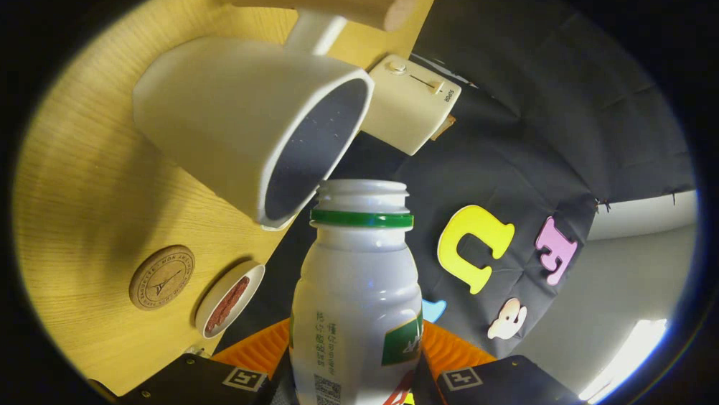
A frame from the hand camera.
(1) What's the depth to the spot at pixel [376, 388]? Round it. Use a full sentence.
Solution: The spot at pixel [376, 388] sits 0.07 metres from the camera.
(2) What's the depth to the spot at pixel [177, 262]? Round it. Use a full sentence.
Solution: The spot at pixel [177, 262] sits 0.16 metres from the camera.
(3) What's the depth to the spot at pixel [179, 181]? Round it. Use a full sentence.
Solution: The spot at pixel [179, 181] sits 0.14 metres from the camera.
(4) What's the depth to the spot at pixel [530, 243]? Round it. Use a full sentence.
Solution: The spot at pixel [530, 243] sits 0.85 metres from the camera.
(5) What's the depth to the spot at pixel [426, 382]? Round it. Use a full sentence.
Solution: The spot at pixel [426, 382] sits 0.07 metres from the camera.
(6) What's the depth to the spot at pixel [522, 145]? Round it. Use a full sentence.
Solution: The spot at pixel [522, 145] sits 0.89 metres from the camera.
